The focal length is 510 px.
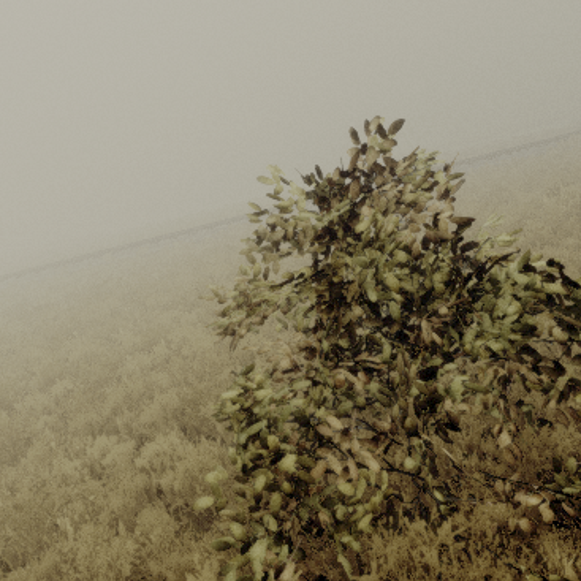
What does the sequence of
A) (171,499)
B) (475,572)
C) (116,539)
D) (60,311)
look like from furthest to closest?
(60,311), (171,499), (116,539), (475,572)

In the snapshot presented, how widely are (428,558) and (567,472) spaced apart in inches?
59.4

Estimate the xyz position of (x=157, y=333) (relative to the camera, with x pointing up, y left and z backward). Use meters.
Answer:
(-0.76, 2.62, -10.12)

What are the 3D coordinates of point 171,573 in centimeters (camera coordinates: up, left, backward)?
(-189, 82, -382)

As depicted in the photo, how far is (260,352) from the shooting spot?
11.6 ft

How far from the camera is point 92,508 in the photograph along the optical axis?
17.3 feet

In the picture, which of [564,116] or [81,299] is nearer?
[81,299]

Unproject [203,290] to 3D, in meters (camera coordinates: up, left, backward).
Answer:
(0.08, 2.21, -12.82)

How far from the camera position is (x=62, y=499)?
5.30 metres

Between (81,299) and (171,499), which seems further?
(81,299)

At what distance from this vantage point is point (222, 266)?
49.9ft

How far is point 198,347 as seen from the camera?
338 inches

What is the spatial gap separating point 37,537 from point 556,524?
14.7 ft

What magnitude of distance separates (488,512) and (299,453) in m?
1.25

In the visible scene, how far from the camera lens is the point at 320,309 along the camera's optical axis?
11.5ft

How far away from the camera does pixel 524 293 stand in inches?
122

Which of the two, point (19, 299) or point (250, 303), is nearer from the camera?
point (250, 303)

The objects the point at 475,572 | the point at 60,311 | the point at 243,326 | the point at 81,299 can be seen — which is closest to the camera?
the point at 475,572

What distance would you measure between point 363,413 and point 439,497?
2300 millimetres

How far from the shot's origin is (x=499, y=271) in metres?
3.29

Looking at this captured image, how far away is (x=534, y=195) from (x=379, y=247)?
48.5 feet

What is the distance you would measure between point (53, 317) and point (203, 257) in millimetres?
6251

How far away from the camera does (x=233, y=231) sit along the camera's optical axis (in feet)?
82.4
